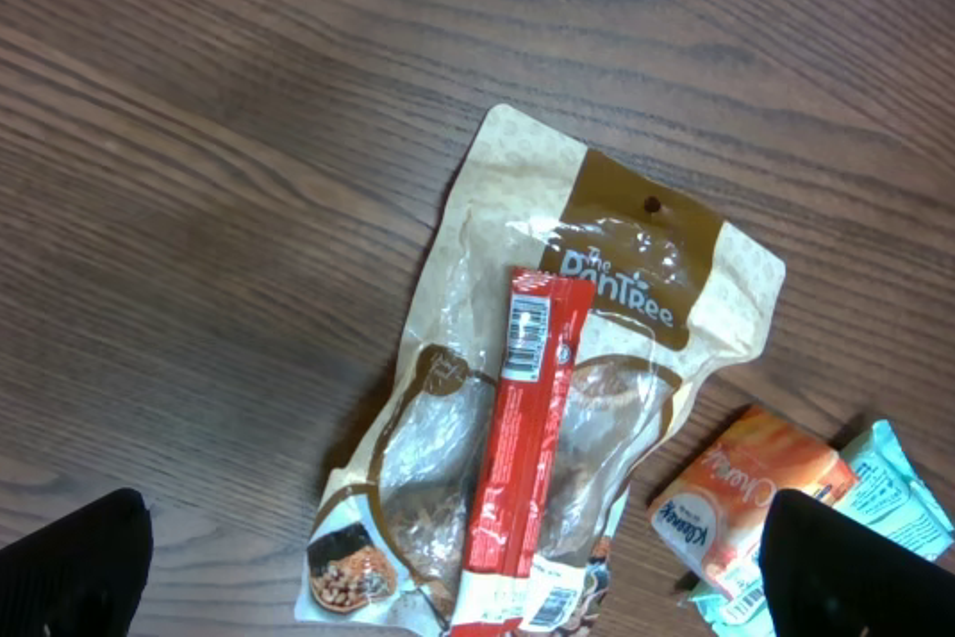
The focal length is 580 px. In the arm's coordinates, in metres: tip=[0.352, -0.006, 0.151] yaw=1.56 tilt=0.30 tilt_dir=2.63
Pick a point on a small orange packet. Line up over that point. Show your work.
Small orange packet: at (763, 457)
Going straight down, the gripper lands at: (391, 324)
Error right in the image ≈ 0.159 m
Error up in the image ≈ -0.056 m
Image right, in the arm's axes = (cos(yaw), sin(yaw)) = (cos(1.56), sin(1.56)) = (0.011, 1.000)
Image up, in the arm's axes = (-sin(yaw), cos(yaw)) = (-1.000, 0.011)
Move = error right × image right + error up × image up = 0.159 × (0.011, 1.000) + (-0.056) × (-1.000, 0.011) = (0.058, 0.158) m
Target = tip + move = (0.352, -0.006) + (0.058, 0.158) = (0.410, 0.152) m
Length of the move = √(0.058² + 0.158²) = 0.168 m
Already lined up (within 0.02 m)? 0.168 ≥ 0.02, so no
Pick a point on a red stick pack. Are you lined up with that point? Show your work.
Red stick pack: at (548, 297)
Going straight down, the gripper lands at: (391, 324)
Error right in the image ≈ 0.058 m
Error up in the image ≈ 0.017 m
Image right, in the arm's axes = (cos(yaw), sin(yaw)) = (cos(1.56), sin(1.56)) = (0.011, 1.000)
Image up, in the arm's axes = (-sin(yaw), cos(yaw)) = (-1.000, 0.011)
Move = error right × image right + error up × image up = 0.058 × (0.011, 1.000) + 0.017 × (-1.000, 0.011) = (-0.016, 0.058) m
Target = tip + move = (0.352, -0.006) + (-0.016, 0.058) = (0.336, 0.052) m
Length of the move = √((-0.016)² + 0.058²) = 0.060 m
Lined up (within 0.02 m)? 0.060 ≥ 0.02, so no
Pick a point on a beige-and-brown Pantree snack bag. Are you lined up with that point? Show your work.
Beige-and-brown Pantree snack bag: at (554, 211)
Going straight down, the gripper lands at: (391, 324)
Error right in the image ≈ 0.064 m
Error up in the image ≈ 0.048 m
Image right, in the arm's axes = (cos(yaw), sin(yaw)) = (cos(1.56), sin(1.56)) = (0.011, 1.000)
Image up, in the arm's axes = (-sin(yaw), cos(yaw)) = (-1.000, 0.011)
Move = error right × image right + error up × image up = 0.064 × (0.011, 1.000) + 0.048 × (-1.000, 0.011) = (-0.047, 0.065) m
Target = tip + move = (0.352, -0.006) + (-0.047, 0.065) = (0.305, 0.059) m
Length of the move = √((-0.047)² + 0.065²) = 0.080 m
Lined up (within 0.02 m)? 0.080 ≥ 0.02, so no
